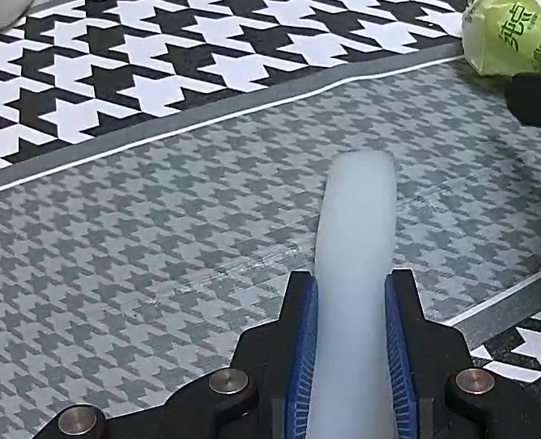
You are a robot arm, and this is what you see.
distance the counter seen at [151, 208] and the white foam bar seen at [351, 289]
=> 0.076 m
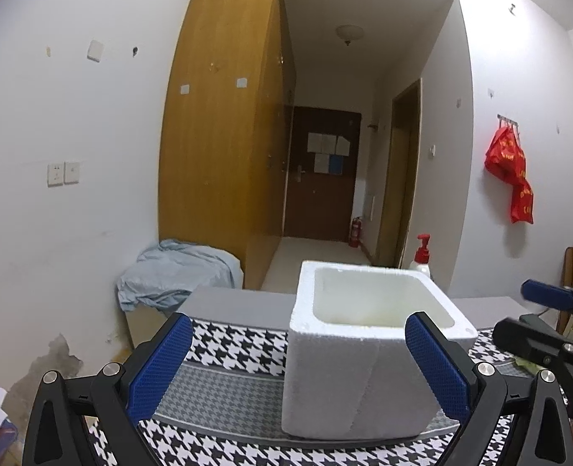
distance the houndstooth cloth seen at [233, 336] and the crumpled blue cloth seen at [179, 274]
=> 0.882 m
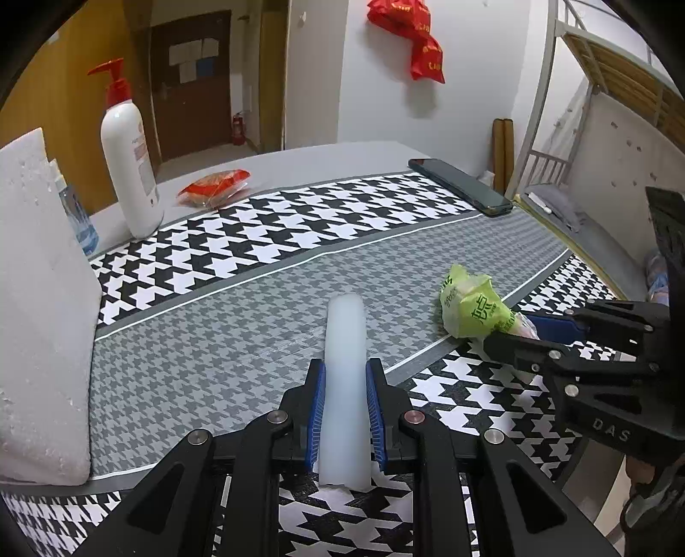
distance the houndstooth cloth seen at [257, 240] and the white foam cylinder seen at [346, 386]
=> 0.152 m
